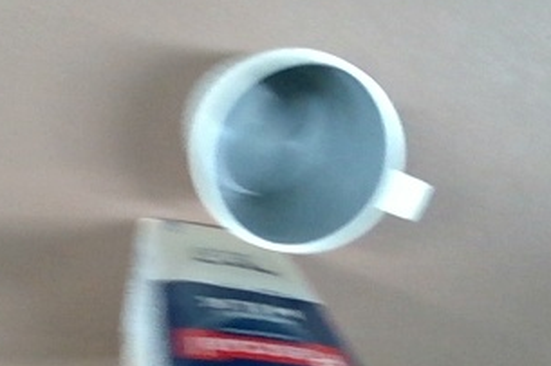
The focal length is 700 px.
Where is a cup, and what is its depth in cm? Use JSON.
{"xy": [295, 139], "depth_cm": 37.4}
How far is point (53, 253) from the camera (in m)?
0.388
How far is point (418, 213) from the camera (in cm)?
39.4
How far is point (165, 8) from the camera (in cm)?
35.2
